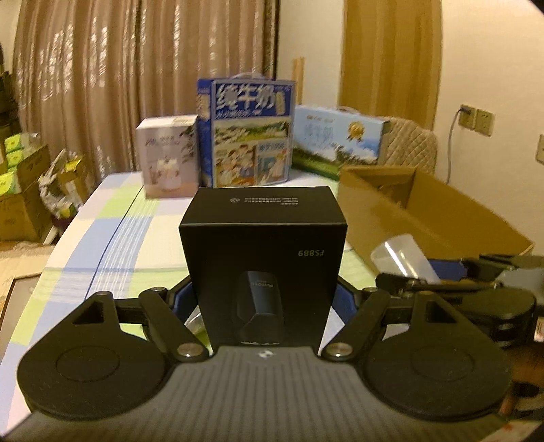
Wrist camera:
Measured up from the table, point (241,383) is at 22.1 centimeters.
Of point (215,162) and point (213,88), point (213,88) is higher.
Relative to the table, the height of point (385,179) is 10.6 centimeters.
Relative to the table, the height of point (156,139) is 15.1 centimeters.
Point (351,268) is 0.0 centimeters above the table.
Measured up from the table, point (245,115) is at 19.2 centimeters.
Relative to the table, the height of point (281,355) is 21.8 centimeters.
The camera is 27.8 centimeters above the table.
